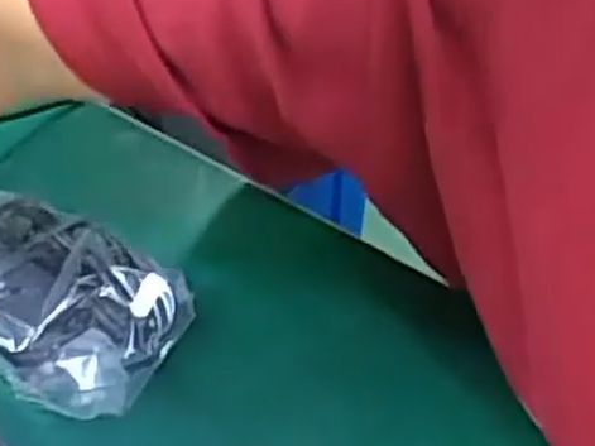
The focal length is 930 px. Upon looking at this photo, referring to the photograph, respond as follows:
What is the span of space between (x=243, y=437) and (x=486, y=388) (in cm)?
9.9

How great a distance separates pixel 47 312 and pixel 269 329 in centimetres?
9.4

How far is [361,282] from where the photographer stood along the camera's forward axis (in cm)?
40.2

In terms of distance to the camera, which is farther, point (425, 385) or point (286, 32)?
point (425, 385)

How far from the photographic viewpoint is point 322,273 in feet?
1.332

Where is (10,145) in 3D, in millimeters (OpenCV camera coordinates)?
(-140, -38, 452)

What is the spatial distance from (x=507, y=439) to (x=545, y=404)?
5.1 cm

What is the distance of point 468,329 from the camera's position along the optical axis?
0.382 m

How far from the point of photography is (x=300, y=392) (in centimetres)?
37.9

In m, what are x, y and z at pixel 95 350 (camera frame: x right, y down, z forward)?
(-0.078, 0.049, 0.355)

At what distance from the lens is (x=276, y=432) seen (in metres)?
0.370

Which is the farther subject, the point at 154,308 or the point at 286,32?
the point at 154,308

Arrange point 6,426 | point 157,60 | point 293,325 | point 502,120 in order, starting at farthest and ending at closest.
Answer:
point 293,325 → point 6,426 → point 157,60 → point 502,120

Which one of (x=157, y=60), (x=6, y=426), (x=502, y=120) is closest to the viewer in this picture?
(x=502, y=120)

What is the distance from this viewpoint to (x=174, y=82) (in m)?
0.294

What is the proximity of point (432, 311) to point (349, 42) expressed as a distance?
0.519 ft

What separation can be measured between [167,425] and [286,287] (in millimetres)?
79

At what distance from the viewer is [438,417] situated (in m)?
0.364

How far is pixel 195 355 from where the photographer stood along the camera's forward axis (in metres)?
0.389

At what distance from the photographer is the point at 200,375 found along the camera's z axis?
0.384m

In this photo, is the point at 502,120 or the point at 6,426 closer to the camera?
the point at 502,120

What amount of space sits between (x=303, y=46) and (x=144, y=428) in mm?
179

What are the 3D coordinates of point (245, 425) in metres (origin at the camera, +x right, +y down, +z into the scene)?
(-0.021, 0.082, 0.372)
